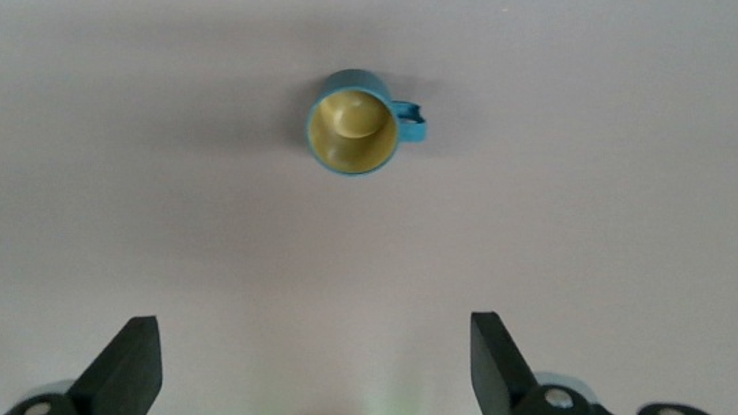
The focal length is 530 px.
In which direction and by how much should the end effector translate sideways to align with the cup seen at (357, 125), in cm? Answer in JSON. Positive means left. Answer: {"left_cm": -2.2}
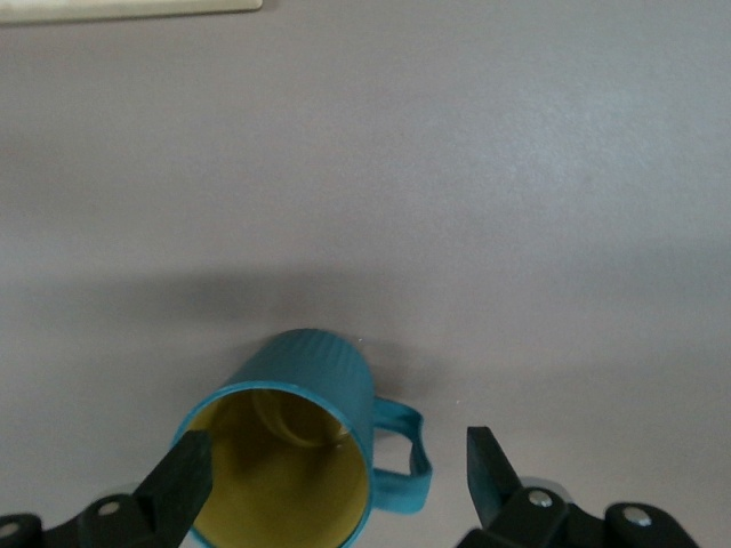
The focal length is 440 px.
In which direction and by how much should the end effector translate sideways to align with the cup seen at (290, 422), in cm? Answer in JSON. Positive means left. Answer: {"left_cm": 3.2}
